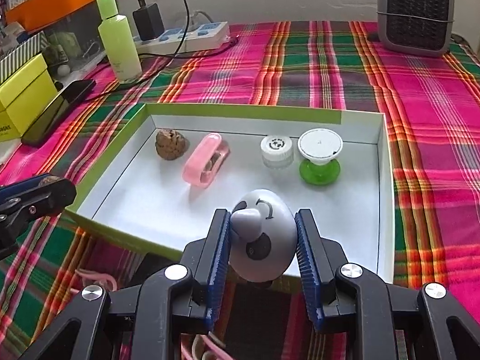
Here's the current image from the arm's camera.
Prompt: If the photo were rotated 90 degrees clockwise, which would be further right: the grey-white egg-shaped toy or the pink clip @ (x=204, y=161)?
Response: the pink clip

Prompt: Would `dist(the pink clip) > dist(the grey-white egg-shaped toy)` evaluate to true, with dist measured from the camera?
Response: yes

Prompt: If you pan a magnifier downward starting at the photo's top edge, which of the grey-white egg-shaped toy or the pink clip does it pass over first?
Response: the pink clip

